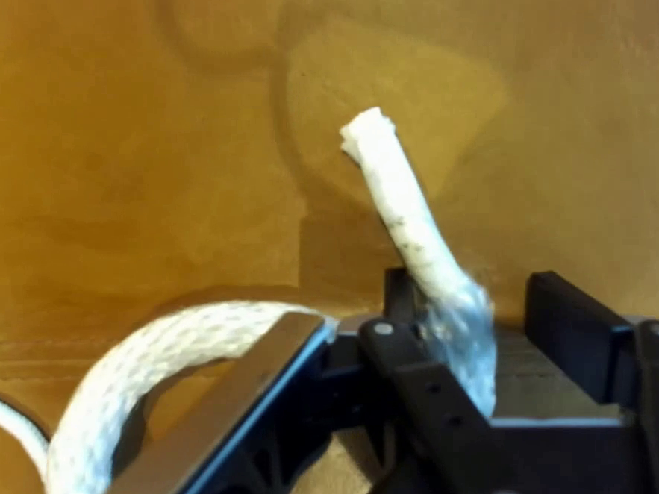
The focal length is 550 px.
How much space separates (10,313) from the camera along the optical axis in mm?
190

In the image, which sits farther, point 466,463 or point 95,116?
point 95,116

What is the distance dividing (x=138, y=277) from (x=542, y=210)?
0.129m

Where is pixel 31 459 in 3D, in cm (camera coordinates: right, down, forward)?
(-9.7, 6.9, 19.0)

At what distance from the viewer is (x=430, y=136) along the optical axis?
0.165 meters

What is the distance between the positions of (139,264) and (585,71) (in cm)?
15.0

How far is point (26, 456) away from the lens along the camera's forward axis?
7.53 inches

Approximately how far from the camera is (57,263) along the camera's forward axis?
0.187m

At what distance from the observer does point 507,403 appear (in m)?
0.164

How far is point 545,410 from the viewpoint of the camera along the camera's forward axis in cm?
16.2

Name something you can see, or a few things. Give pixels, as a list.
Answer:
- thick white rope (407, 221)

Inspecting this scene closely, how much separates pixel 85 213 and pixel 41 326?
40 millimetres

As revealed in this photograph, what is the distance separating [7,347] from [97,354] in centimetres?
3.0

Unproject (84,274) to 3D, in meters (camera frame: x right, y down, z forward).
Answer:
(-0.079, 0.009, 0.186)

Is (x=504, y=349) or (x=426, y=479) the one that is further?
(x=504, y=349)

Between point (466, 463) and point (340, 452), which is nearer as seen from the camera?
point (466, 463)

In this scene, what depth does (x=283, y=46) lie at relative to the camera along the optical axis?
6.70 inches

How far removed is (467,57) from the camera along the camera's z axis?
0.161 meters
